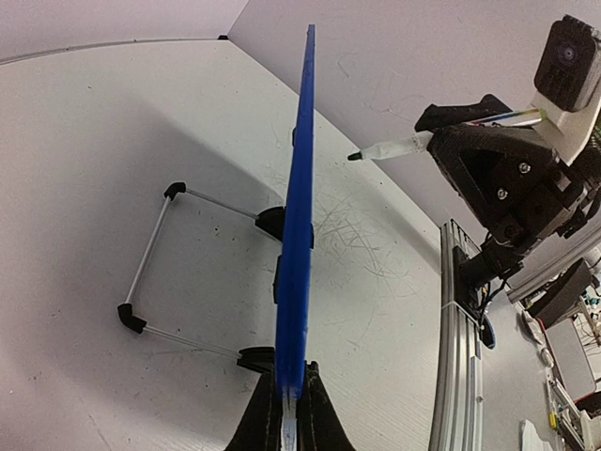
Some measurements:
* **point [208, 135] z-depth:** 16.3 in.
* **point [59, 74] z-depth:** 12.3 in.
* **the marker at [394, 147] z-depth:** 5.8 in.
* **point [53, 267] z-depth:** 7.7 in.
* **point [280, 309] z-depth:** 2.5 in.
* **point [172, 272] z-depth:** 10.3 in.
